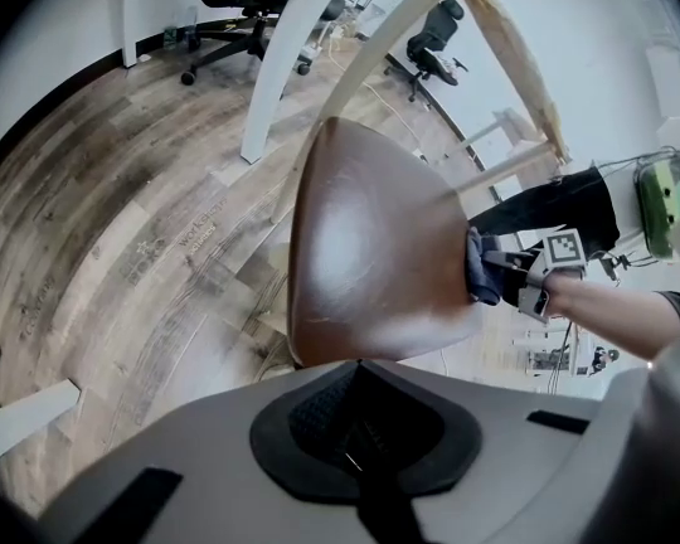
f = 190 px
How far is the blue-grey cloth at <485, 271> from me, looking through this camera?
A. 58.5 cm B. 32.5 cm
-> B.
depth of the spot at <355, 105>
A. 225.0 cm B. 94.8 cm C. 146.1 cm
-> B.
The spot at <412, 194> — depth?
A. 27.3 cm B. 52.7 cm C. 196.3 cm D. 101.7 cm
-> A.
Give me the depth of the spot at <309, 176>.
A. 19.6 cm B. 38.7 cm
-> A.
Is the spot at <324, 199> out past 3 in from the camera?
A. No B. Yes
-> B.
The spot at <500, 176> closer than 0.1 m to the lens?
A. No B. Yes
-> A.
